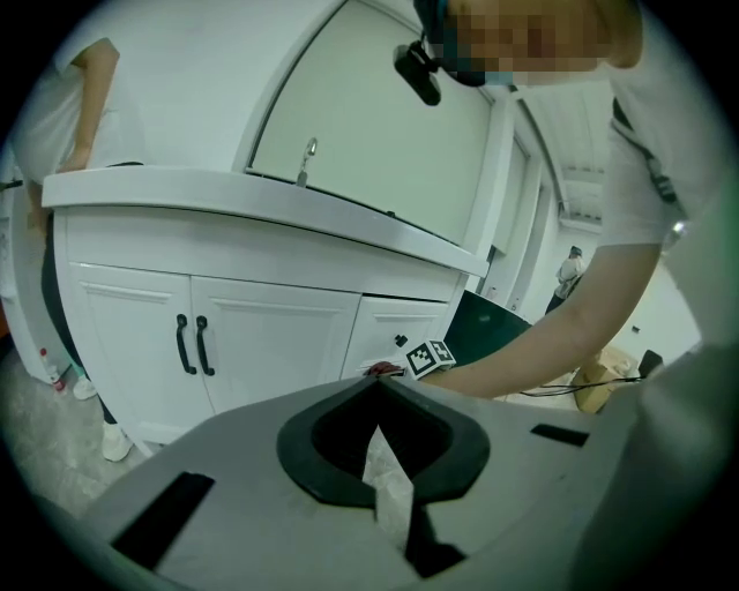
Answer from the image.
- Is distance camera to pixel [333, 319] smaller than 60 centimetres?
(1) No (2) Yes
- 2
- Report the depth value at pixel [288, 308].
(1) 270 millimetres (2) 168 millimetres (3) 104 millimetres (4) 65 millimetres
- 1
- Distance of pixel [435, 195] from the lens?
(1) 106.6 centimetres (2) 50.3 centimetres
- 1
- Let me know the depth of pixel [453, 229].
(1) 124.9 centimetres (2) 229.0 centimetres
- 1
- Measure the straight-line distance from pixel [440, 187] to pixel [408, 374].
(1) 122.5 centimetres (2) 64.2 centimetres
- 1
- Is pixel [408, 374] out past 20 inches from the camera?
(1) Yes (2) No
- 2
